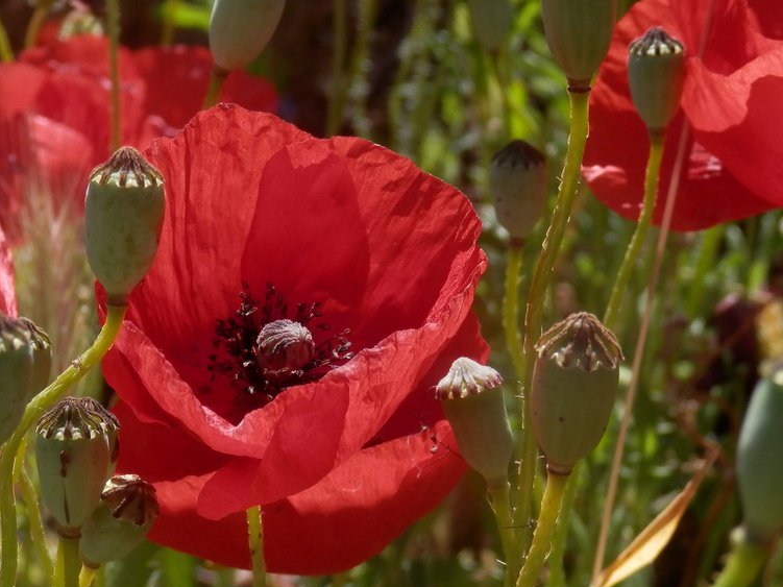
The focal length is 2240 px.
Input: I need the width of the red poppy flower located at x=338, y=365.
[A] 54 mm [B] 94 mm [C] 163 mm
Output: A
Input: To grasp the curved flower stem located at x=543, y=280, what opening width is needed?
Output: 2 mm
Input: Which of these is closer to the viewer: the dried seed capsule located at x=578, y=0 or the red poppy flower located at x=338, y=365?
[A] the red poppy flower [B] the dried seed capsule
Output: B
